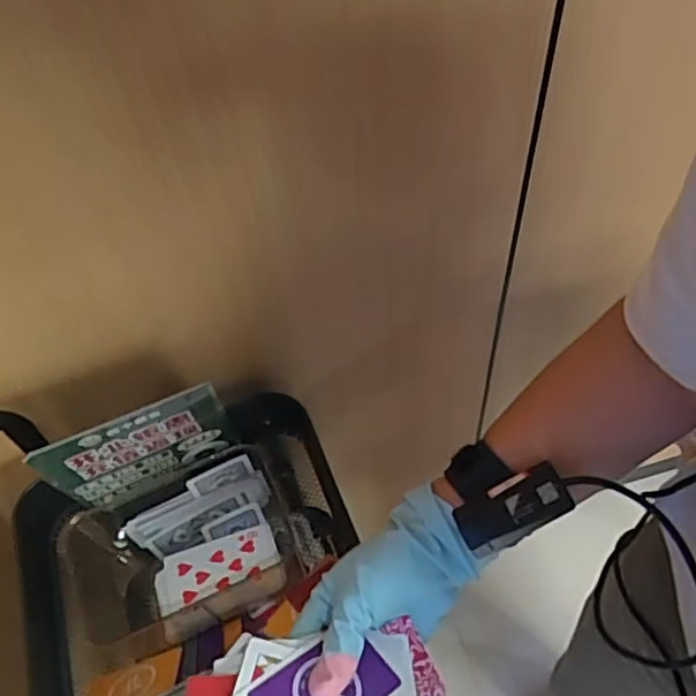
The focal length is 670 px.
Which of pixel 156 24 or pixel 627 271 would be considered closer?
pixel 156 24

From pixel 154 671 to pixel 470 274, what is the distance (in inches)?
18.28

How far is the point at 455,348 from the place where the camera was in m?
0.75

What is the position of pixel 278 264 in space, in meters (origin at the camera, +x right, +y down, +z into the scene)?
(-0.060, -0.072, 0.579)

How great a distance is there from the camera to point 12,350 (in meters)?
0.58

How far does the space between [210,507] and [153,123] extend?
0.35 m

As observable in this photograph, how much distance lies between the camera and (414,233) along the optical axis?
0.58m

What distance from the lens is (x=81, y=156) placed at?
0.45 meters

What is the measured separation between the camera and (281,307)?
2.061 feet

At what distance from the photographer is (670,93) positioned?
530mm

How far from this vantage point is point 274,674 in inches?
16.59

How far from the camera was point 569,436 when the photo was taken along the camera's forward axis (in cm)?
42.9

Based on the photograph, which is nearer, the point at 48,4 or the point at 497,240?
the point at 48,4

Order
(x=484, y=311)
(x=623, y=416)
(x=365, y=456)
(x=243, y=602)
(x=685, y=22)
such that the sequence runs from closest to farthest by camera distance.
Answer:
(x=623, y=416) < (x=685, y=22) < (x=243, y=602) < (x=484, y=311) < (x=365, y=456)

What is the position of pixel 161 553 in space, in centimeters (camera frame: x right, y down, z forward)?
(-17.6, 19.4, 63.0)

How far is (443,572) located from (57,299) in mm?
377

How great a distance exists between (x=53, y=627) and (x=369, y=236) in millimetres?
445

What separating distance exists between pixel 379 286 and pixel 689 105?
301 millimetres

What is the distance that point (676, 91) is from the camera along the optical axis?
530 mm

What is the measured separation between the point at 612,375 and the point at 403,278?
10.23 inches

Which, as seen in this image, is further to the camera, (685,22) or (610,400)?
(685,22)

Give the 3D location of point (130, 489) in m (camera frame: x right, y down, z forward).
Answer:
(-0.199, 0.130, 0.612)

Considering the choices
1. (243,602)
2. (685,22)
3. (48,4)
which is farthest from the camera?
(243,602)
